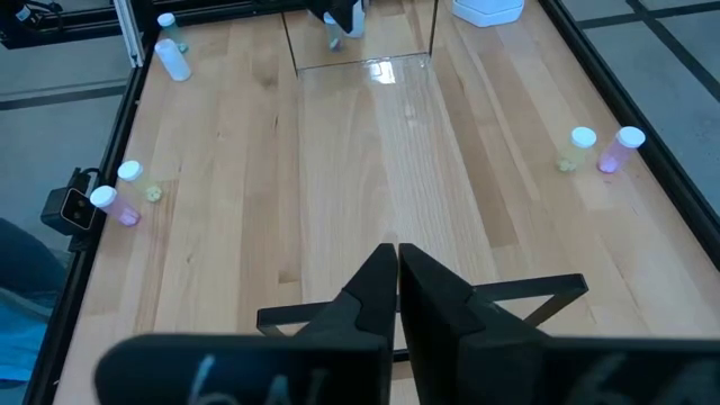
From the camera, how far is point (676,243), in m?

The depth is 0.407 meters.

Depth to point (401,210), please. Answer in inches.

Roughly 16.0 inches.

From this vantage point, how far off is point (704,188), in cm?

Estimated at 135.1 centimeters.

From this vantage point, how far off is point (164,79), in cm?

Approximately 63.2 centimeters.

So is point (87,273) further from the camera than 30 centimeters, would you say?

yep

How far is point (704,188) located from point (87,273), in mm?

My estimate is 1871 millimeters.

